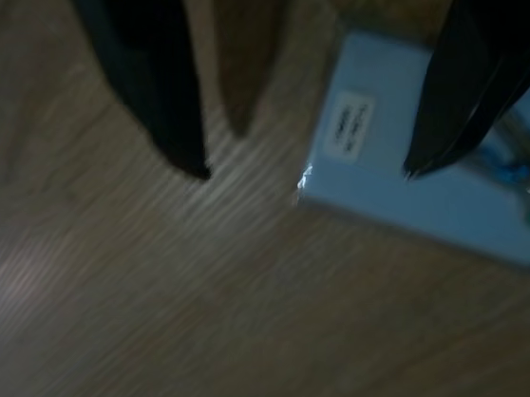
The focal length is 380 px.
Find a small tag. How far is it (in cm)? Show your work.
Position in the image: (353, 108)
Edges: (339, 158), (358, 94)
Span in the image = sqrt((358 - 339)^2 + (158 - 94)^2) = 67 px
True span ≈ 2.0 cm
Distance from the camera = focal length * true span / span in the image = 380 * 2.0 / 67 = 11.3 cm
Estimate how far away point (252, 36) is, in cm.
11.2
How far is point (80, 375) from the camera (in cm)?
21.0
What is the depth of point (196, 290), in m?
0.163
